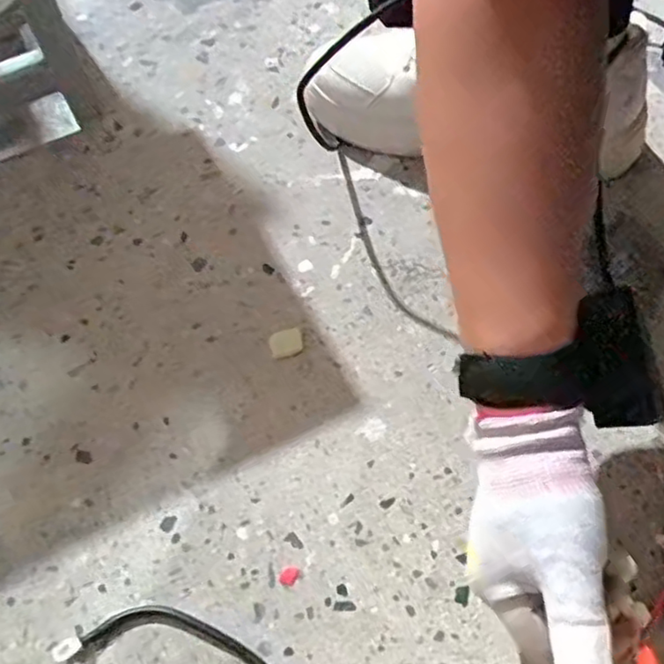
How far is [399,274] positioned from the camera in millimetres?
487

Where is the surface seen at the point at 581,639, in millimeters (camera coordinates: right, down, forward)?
(101, 124, 267)

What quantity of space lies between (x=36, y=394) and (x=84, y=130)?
23.7 cm

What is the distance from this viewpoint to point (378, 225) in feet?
1.669

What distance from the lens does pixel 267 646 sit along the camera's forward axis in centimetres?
36.4

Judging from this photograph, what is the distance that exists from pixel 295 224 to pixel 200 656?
11.92 inches

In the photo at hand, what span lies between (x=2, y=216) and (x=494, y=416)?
1.330 feet

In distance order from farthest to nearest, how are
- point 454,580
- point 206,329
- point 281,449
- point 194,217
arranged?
1. point 194,217
2. point 206,329
3. point 281,449
4. point 454,580

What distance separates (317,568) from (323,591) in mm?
13

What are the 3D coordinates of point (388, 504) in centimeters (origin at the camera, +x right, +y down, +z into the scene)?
(3.5, 10.5, 40.4)

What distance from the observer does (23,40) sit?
2.115ft

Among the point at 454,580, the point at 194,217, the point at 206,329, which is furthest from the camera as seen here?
the point at 194,217

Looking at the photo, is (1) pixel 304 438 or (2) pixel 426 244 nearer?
(1) pixel 304 438

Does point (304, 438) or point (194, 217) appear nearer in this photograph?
point (304, 438)

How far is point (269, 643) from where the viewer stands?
14.38 inches

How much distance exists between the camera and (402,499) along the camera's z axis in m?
0.405

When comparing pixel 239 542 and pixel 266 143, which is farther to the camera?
pixel 266 143

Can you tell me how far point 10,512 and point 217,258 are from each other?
0.718ft

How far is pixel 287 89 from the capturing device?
22.71 inches

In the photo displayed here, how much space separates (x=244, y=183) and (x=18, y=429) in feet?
0.814

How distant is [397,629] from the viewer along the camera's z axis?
0.369 m

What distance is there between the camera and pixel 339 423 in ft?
1.408

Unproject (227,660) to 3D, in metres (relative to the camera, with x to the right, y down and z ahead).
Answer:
(-0.057, 0.180, 0.361)
